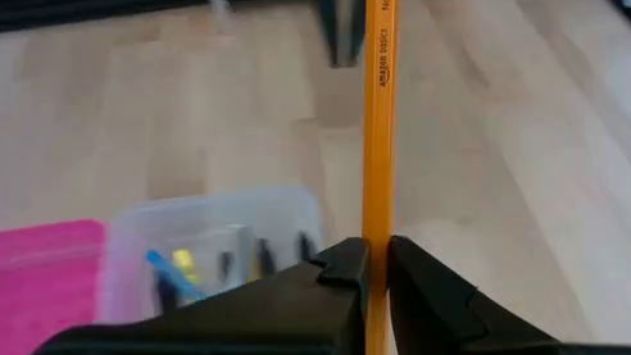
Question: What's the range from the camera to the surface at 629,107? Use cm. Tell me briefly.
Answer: That's 34.6 centimeters.

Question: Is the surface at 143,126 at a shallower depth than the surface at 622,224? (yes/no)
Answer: No

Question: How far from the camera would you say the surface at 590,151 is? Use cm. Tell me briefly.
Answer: Roughly 32.2 centimeters from the viewpoint.

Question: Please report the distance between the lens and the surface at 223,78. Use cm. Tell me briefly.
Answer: About 38.9 centimeters.

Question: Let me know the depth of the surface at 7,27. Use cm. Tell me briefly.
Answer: About 44.0 centimeters from the camera.

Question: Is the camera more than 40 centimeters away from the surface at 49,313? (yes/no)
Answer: No

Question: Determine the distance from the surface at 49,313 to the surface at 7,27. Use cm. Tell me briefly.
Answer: About 33.5 centimeters, straight-line.

